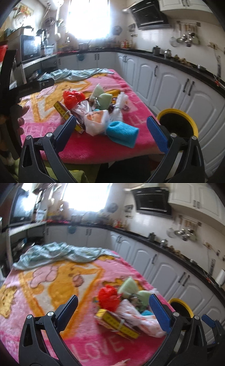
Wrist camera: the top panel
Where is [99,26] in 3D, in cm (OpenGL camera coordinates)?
(-32.3, 176.1, -178.3)

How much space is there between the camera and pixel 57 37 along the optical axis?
138.1cm

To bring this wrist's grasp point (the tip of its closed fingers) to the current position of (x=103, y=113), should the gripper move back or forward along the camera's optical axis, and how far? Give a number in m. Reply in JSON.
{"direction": "forward", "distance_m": 0.075}

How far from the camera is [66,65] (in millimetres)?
1533

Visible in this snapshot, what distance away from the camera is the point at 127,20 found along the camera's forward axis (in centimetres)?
187.3

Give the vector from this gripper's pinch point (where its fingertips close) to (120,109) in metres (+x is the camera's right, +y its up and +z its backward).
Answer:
(0.032, -0.026, -0.183)

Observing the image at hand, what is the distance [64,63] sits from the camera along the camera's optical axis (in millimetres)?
1498

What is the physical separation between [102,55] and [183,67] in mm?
1562

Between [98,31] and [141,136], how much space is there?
2.423 metres

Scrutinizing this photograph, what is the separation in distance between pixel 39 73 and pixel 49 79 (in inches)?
45.65

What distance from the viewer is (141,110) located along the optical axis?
346mm

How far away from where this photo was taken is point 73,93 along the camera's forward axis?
31.9 centimetres

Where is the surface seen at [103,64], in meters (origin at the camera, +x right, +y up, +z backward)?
(-0.170, 0.623, -1.814)

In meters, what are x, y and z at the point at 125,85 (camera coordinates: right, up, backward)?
(0.088, 0.044, -0.538)

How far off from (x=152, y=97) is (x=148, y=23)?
1.416 metres

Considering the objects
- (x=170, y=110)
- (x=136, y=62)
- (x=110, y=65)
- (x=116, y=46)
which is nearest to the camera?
(x=170, y=110)

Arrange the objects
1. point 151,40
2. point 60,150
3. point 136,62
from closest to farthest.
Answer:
point 60,150, point 136,62, point 151,40

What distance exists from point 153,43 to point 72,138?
1840 mm

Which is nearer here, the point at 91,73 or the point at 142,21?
the point at 91,73

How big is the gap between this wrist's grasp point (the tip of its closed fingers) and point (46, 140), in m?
0.098

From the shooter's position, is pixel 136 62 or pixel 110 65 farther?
pixel 110 65

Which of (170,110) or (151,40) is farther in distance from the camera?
(151,40)

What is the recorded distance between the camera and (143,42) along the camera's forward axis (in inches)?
63.19

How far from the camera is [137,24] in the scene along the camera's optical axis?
56.97 inches

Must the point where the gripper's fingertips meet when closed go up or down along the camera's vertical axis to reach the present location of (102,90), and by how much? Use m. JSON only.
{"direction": "up", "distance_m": 0.047}

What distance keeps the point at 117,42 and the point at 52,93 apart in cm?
223.8

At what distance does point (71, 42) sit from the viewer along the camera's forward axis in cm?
171.5
